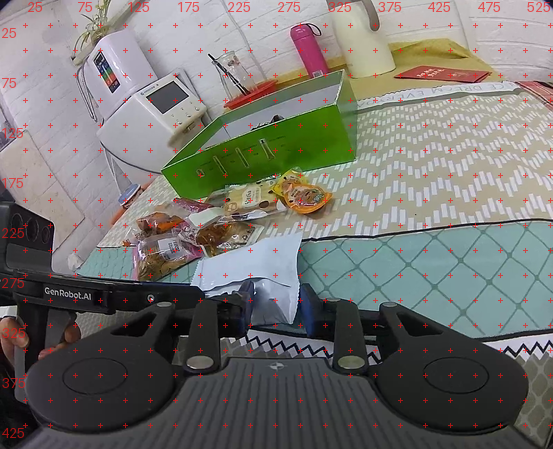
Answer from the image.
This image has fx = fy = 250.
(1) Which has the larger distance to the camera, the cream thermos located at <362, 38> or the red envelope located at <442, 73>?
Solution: The cream thermos
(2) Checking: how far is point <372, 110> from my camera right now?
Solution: Approximately 0.356 m
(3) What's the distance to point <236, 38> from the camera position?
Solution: Approximately 0.690 m
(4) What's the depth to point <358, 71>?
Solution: Approximately 0.559 m
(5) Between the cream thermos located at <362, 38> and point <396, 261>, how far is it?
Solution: Approximately 0.599 m
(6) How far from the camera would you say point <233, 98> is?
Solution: Approximately 0.720 m
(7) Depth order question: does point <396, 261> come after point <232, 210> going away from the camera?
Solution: Nope
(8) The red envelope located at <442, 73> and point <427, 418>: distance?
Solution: Approximately 0.589 m
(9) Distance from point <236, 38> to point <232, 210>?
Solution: Approximately 0.747 m
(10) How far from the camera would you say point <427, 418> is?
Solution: Approximately 0.032 m
